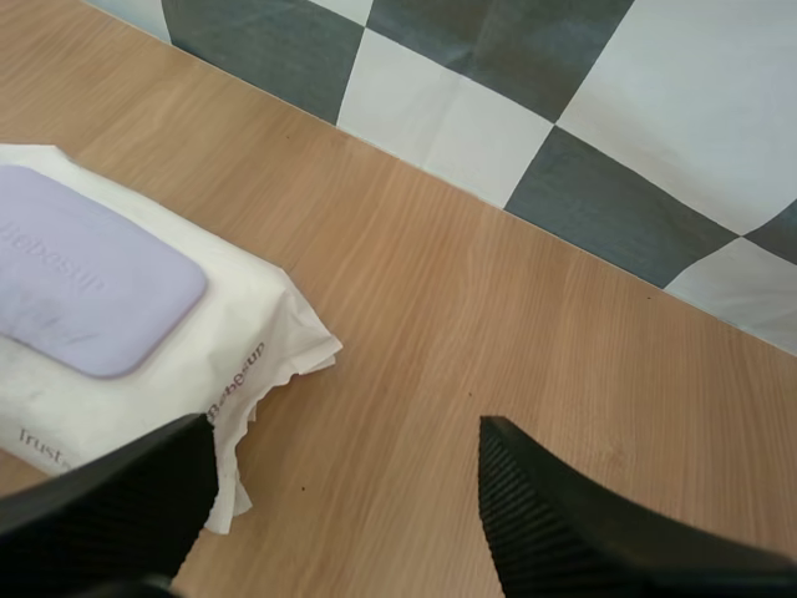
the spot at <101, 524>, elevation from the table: 18.0 cm
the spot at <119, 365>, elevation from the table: 7.5 cm
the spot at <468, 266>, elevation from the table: 0.0 cm
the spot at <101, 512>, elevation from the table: 18.1 cm
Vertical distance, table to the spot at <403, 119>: 2.9 cm
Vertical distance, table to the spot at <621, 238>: 2.5 cm
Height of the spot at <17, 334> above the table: 7.6 cm
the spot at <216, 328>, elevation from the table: 6.8 cm
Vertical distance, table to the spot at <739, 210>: 9.6 cm
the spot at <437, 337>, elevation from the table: 0.0 cm
